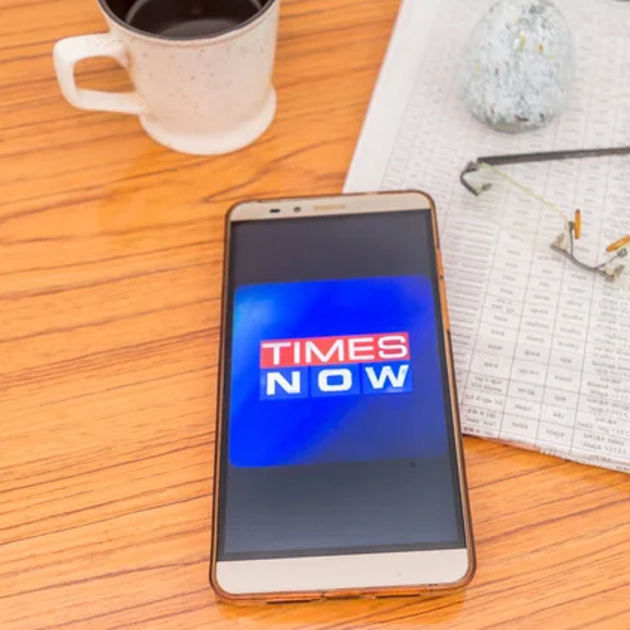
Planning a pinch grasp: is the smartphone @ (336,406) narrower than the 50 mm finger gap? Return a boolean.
False
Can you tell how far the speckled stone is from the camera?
501 mm.
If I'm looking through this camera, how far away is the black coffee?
524 mm.
